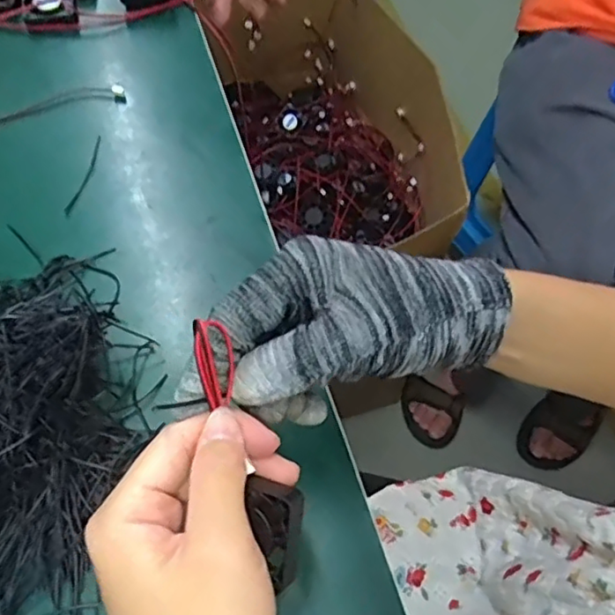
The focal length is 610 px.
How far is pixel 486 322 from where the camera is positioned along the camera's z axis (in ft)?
0.838

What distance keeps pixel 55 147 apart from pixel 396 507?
14.39 inches

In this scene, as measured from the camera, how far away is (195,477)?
20.7 cm

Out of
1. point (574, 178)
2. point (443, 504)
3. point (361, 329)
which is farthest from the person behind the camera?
point (574, 178)

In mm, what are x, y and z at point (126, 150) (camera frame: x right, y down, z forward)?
(-132, -114, 446)

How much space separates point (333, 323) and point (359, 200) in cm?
64.2

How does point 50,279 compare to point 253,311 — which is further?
point 50,279

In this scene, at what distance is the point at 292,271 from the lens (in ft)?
0.794

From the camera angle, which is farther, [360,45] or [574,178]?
[360,45]

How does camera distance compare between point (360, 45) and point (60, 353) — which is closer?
point (60, 353)

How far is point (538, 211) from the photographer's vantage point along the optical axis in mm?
675

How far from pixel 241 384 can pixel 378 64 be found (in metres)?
0.768

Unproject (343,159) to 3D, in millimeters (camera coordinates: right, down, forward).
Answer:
(52, -214, 887)

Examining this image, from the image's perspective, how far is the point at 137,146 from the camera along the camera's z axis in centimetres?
44.8

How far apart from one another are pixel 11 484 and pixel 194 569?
160 millimetres

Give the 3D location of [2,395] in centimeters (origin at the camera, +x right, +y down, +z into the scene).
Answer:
(-15.4, 4.4, 30.3)

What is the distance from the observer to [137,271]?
39.0cm

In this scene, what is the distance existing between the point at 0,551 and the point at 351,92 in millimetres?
864

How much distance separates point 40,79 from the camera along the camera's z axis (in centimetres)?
47.5

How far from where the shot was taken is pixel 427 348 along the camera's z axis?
0.237 m

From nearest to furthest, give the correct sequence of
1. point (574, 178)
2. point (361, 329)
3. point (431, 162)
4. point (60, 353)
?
point (361, 329), point (60, 353), point (574, 178), point (431, 162)

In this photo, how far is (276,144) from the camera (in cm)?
87.6

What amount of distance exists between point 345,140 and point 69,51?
508 mm
